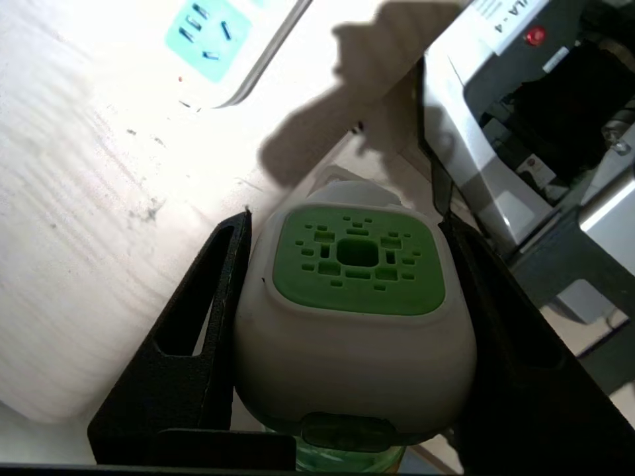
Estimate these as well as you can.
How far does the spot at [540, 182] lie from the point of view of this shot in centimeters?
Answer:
78.8 centimetres
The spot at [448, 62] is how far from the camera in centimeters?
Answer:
71.6 centimetres
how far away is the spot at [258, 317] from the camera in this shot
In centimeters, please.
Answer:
8.0 centimetres
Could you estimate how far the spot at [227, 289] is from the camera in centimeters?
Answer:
8.9 centimetres
